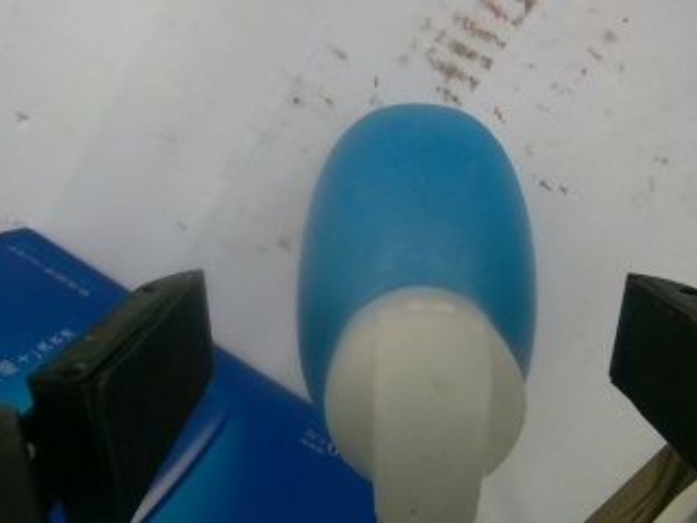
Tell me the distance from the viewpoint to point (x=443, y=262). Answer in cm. 8
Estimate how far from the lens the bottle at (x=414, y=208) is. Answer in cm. 9
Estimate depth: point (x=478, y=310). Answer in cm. 8
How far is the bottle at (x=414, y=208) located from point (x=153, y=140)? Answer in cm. 21
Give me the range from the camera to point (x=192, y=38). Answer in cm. 24
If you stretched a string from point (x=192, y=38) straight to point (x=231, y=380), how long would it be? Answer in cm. 18
